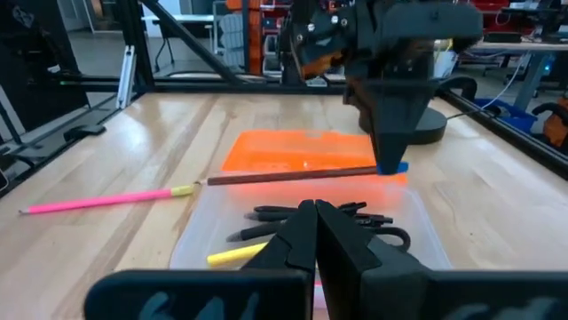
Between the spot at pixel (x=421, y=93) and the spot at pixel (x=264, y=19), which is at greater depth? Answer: the spot at pixel (x=264, y=19)
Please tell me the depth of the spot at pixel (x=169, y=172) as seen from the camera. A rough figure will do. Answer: ~39 cm
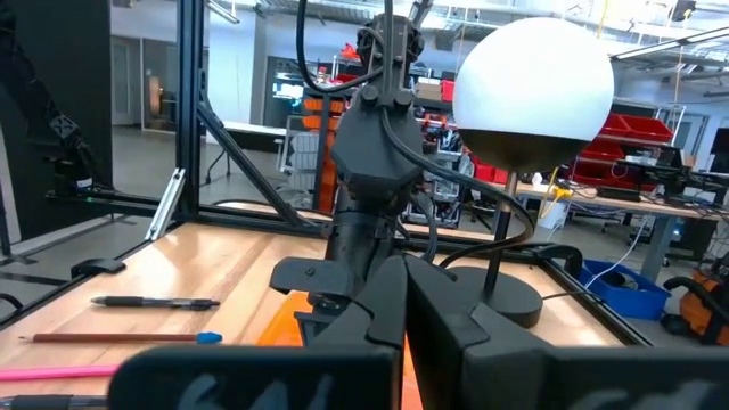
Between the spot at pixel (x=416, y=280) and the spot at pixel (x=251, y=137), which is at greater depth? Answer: the spot at pixel (x=251, y=137)
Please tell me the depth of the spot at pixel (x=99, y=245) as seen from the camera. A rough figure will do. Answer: ~243 cm
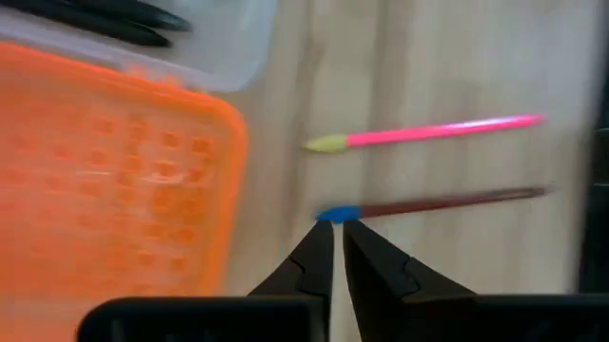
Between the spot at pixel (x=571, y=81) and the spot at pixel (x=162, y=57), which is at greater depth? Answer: the spot at pixel (x=571, y=81)
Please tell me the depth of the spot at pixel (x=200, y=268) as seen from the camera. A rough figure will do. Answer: ~17 cm
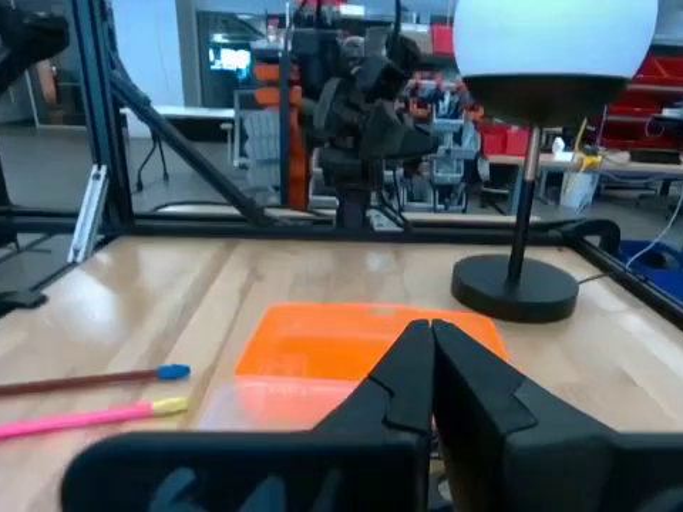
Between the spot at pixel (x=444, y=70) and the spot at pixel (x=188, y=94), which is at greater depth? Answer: the spot at pixel (x=188, y=94)
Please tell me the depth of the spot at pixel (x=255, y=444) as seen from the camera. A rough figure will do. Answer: ~4 cm
